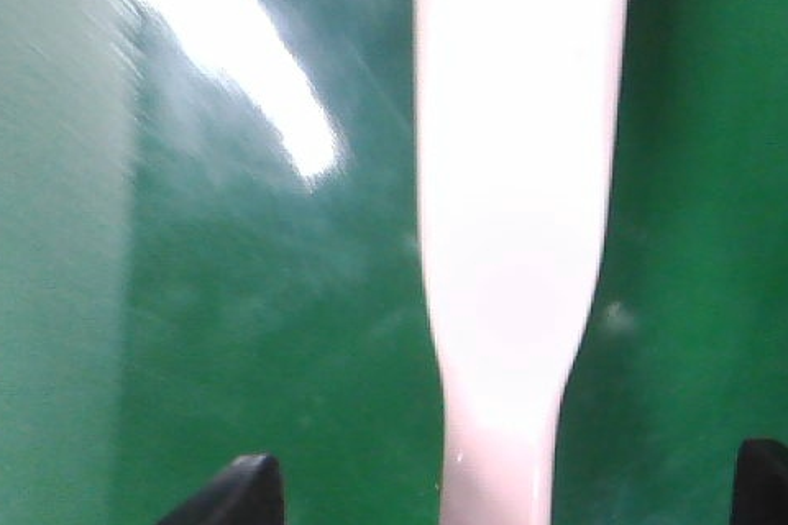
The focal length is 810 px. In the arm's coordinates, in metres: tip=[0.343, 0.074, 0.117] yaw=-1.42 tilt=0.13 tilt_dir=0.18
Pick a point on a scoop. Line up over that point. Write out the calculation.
Scoop: pixel (519, 17)
Spot straight below the gripper: (501, 390)
Error right in the image ≈ 0.001 m
Error up in the image ≈ 0.075 m
Image right, in the arm's axes = (cos(yaw), sin(yaw)) = (cos(-1.42), sin(-1.42)) = (0.150, -0.989)
Image up, in the arm's axes = (-sin(yaw), cos(yaw)) = (0.989, 0.150)
Move = error right × image right + error up × image up = 0.001 × (0.150, -0.989) + 0.075 × (0.989, 0.150) = (0.074, 0.010) m
Goal = tip + move = (0.343, 0.074) + (0.074, 0.010) = (0.417, 0.084) m
Distance to move = √(0.074² + 0.010²) = 0.075 m
Lined up to begin with (within 0.02 m)? 0.075 ≥ 0.02, so no
